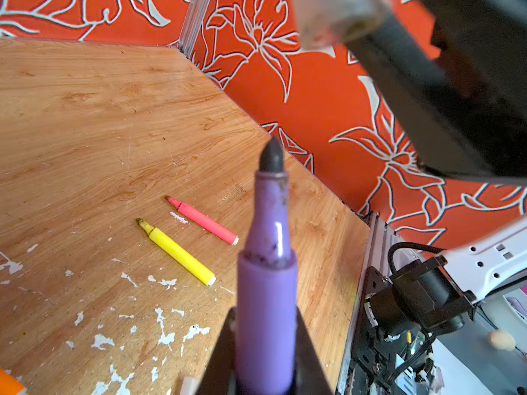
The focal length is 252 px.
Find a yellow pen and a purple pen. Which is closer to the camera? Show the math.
Yellow pen: pixel (178, 252), depth: about 31.8 cm
Purple pen: pixel (267, 310), depth: about 5.6 cm
Compare the depths: 5.6 < 31.8
Closer to the camera: purple pen
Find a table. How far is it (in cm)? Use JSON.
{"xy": [47, 115], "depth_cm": 36.4}
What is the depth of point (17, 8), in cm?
43.5
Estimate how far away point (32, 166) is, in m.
0.306
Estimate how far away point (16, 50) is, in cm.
41.2
